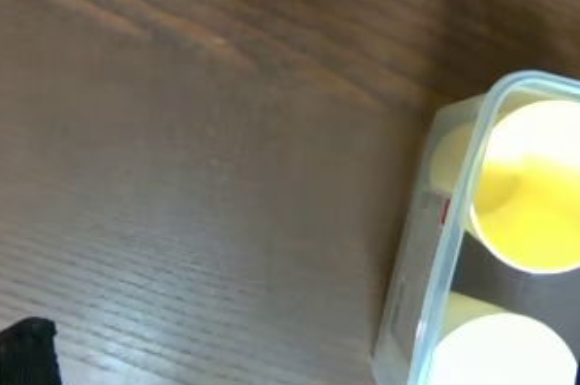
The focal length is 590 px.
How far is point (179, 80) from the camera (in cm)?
31.9
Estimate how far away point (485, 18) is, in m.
0.341
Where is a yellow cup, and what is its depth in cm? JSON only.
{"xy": [555, 179], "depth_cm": 30.2}
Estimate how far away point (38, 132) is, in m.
0.310
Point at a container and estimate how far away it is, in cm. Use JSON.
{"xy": [444, 261], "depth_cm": 24.1}
